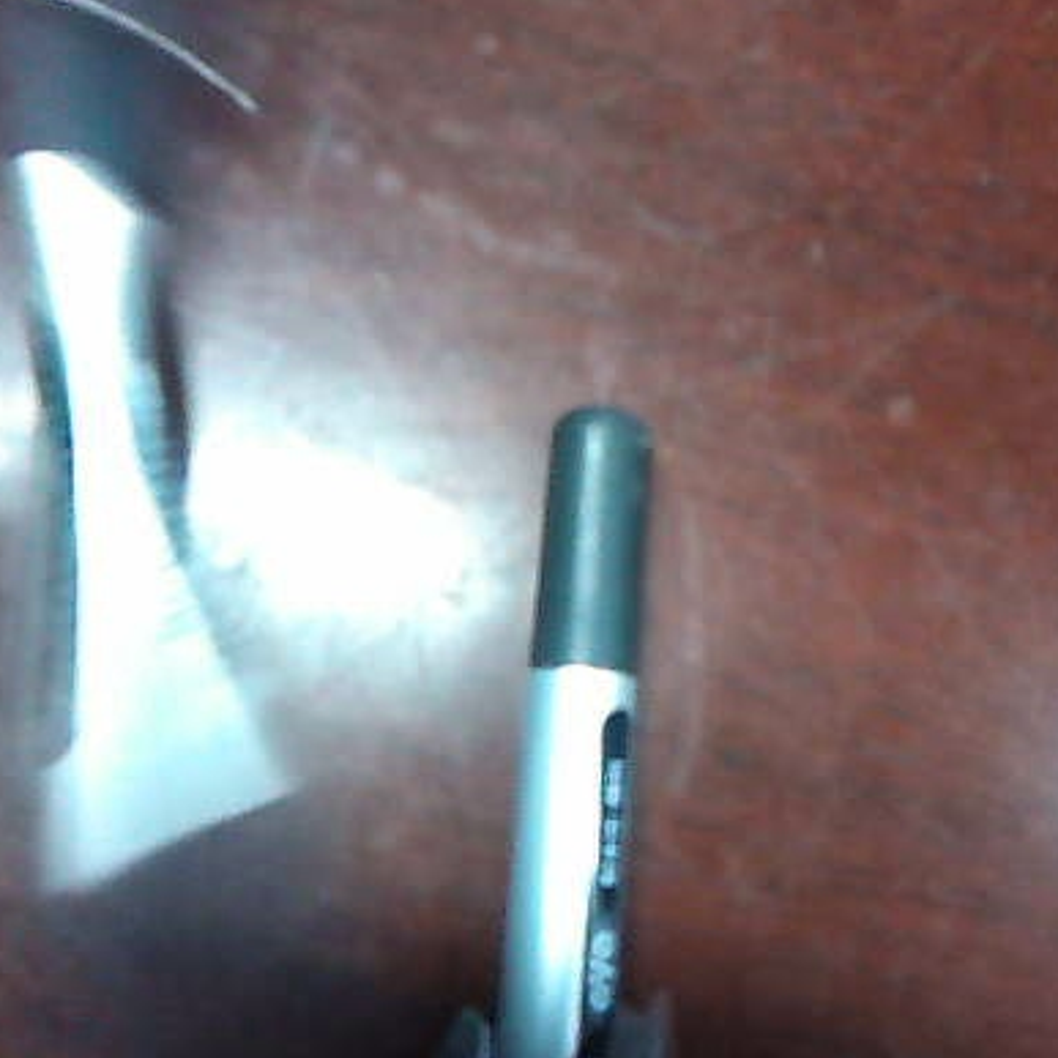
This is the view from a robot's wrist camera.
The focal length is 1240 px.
real length of the black cap at (597, 485)?
1: 2.4 cm
2: 7.4 cm
3: 4.2 cm
Answer: 1
